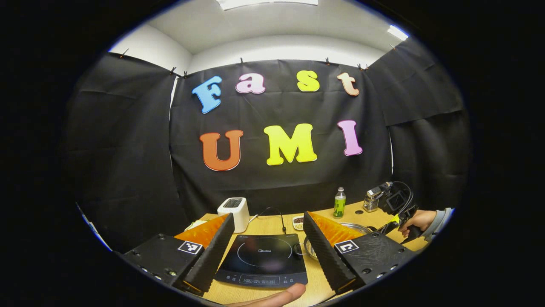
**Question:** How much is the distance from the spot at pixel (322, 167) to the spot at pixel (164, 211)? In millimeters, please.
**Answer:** 1138 mm

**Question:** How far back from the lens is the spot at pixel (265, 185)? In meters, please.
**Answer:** 0.866 m

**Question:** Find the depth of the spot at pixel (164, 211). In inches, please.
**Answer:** 24.5 in

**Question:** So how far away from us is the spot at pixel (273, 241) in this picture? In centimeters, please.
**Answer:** 43.4 cm

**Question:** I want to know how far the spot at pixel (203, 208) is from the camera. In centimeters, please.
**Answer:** 84.0 cm

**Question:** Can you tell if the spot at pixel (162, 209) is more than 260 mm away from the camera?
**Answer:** Yes

